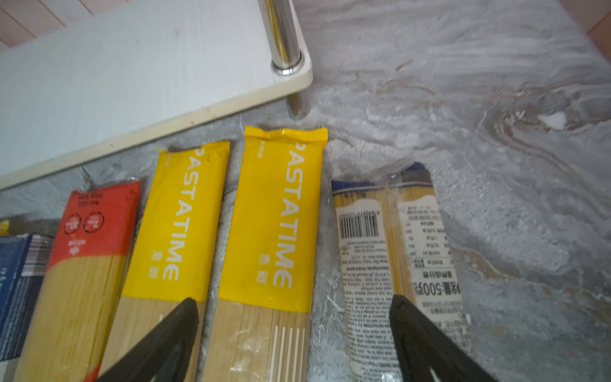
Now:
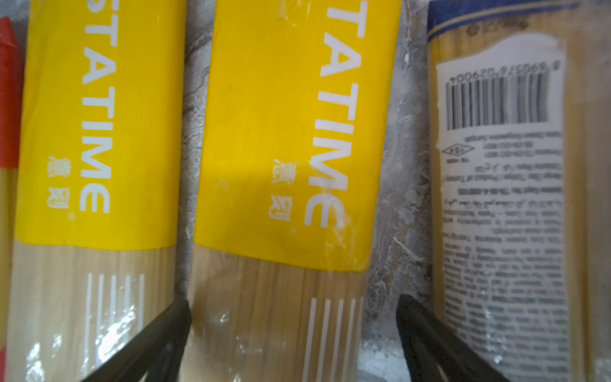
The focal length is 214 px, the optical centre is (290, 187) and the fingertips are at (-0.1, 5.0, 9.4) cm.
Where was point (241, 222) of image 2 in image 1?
[242, 284]
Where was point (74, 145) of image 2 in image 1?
[166, 244]
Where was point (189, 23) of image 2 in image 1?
[225, 182]
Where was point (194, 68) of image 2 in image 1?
[225, 202]
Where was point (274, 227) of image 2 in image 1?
[258, 287]
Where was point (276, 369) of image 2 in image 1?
[256, 370]
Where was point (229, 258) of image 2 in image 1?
[234, 304]
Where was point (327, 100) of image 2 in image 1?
[284, 226]
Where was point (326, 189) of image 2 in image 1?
[283, 267]
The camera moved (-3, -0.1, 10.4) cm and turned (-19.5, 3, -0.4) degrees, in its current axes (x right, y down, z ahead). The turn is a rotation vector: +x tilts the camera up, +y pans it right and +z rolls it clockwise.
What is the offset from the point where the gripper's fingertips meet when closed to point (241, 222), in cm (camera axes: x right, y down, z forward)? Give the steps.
Same point in image 1: (242, 284)
Lens distortion: small, but non-square pixels can throw off triangulation
Depth by eye ≈ 8.9 cm
Right of the camera = (x − centre x) × depth / focal length = (241 − 290) × 8.9 / 214 = -2.0 cm
Down from the camera = (y − centre y) × depth / focal length = (222 − 187) × 8.9 / 214 = 1.5 cm
From the fingertips = (right, down, depth) − fingertips = (-2.0, 1.5, 8.9) − (-0.1, 5.0, 9.4) = (-1.9, -3.5, -0.5) cm
Would closing now pinch that exact spot? no
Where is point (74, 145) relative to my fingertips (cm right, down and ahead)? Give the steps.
Same point in image 1: (166, 244)
Lens distortion: small
Without the rotation = (166, 244) rotated by (19.5, -3, 0.4) degrees = (155, 170)
Disparity in x = 155 − 74 = 81 px
Pixels from centre = 155 − 290 = -135 px
Depth = (focal length × move right − pixels from centre × move ahead) / disparity = (214 × (-3) − (-135) × 10.4) / 81 = (-642 − (-1404)) / 81 = 762 / 81 = 9.4 cm
Right of the camera = (x − centre x) × depth / focal length = (74 − 290) × 9.4 / 214 = -9.5 cm
Down from the camera = (y − centre y) × depth / focal length = (145 − 187) × 9.4 / 214 = -1.8 cm
From the fingertips = (right, down, depth) − fingertips = (-9.5, -1.8, 9.4) − (-0.1, 5.0, 9.4) = (-9.4, -6.8, 0.0) cm
Would closing now pinch that exact spot? no
